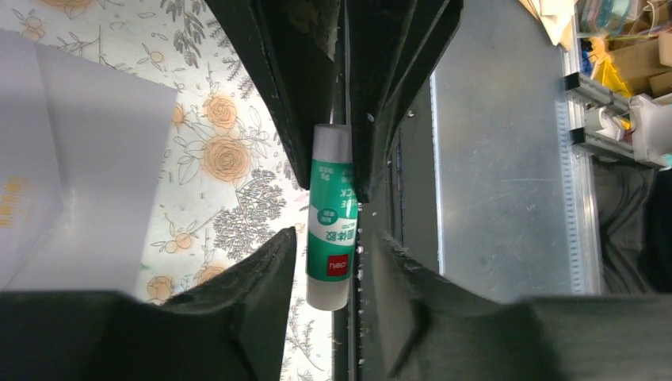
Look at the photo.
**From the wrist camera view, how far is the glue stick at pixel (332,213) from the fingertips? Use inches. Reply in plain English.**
Straight-line range from the fingertips to the glue stick at pixel (332,213): 1.0 in.

